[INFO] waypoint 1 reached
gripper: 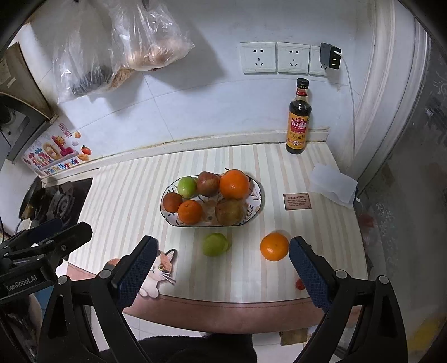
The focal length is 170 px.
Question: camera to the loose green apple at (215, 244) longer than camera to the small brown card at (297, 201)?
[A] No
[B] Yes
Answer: A

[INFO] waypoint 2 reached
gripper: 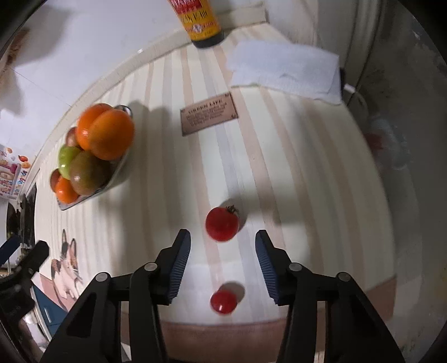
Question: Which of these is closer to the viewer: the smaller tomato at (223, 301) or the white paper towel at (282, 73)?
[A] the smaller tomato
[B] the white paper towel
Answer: A

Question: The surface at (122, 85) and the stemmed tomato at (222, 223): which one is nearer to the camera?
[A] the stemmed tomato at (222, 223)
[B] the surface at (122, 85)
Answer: A

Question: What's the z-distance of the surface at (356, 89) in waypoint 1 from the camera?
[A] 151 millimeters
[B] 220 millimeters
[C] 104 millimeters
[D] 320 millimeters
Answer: D

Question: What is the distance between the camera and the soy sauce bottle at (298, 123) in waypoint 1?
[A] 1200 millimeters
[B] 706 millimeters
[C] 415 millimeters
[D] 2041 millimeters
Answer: C

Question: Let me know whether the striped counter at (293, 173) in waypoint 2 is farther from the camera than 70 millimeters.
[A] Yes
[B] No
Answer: A

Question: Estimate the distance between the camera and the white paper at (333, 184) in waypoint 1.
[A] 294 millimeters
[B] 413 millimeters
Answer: B

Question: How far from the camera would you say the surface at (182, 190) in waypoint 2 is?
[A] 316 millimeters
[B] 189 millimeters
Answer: B

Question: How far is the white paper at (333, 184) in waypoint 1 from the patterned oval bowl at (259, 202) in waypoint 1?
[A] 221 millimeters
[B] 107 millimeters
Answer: A

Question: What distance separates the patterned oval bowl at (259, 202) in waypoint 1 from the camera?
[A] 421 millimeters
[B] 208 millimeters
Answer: A

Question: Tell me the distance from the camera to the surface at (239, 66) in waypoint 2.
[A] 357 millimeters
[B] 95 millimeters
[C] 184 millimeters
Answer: C

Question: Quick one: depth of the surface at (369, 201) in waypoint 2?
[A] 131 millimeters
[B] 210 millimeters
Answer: A

